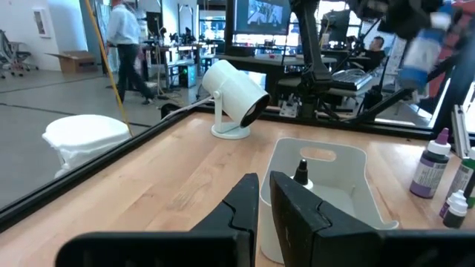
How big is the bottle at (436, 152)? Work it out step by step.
Actual size ≈ 12.0 cm
Opposite edges: (419, 196), (447, 128)
Size in the image = √((447 − 419)² + (196 − 128)²) = 74 px
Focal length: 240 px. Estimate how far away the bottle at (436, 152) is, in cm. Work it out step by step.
Distance from the camera = focal length × actual size / size in the image = 240 × 12.0 / 74 = 38.9 cm
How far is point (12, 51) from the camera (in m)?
4.291
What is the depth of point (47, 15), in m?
4.150
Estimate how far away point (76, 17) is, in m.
4.450
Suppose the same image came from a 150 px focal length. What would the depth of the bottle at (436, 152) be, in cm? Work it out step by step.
Distance from the camera = focal length × actual size / size in the image = 150 × 12.0 / 74 = 24.3 cm
